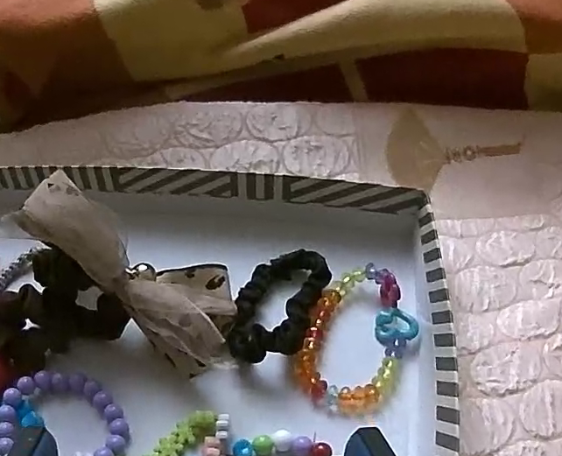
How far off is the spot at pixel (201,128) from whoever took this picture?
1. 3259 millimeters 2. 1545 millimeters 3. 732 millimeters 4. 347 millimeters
4.

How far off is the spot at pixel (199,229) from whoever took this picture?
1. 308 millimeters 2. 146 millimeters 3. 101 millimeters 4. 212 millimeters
1.

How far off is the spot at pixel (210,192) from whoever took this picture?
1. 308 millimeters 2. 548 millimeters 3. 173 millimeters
1.

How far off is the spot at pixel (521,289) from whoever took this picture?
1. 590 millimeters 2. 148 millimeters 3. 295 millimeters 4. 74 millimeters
3.

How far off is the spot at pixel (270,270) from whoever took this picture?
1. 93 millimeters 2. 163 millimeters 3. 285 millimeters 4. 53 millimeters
3.

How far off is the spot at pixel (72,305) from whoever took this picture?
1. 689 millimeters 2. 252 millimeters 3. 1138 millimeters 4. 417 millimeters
2.

